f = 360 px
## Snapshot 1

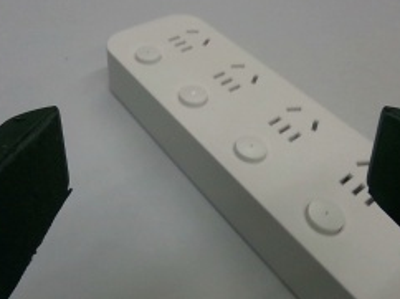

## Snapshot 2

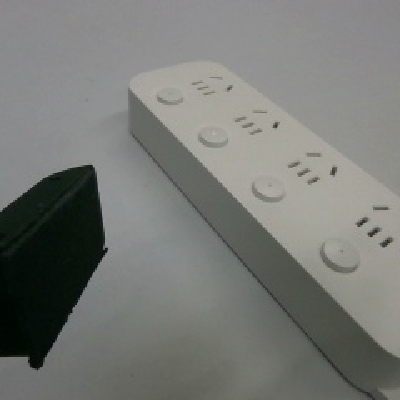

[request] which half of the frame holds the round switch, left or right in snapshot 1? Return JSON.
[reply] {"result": "right"}
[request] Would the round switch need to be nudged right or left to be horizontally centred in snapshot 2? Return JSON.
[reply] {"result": "left"}
